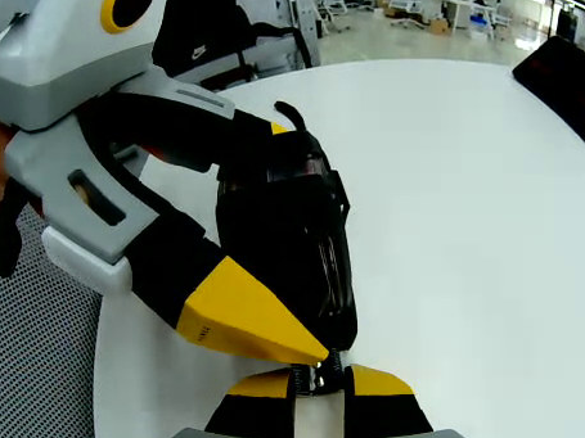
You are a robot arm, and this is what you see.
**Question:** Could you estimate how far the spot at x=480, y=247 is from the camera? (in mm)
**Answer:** 145 millimetres

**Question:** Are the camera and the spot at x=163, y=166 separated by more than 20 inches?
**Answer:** no

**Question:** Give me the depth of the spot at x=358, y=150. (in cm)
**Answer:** 22.3 centimetres

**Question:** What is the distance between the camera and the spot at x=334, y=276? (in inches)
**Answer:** 3.4 inches

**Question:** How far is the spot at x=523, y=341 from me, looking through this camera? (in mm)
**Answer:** 101 millimetres

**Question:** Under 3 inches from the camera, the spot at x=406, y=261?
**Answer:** no

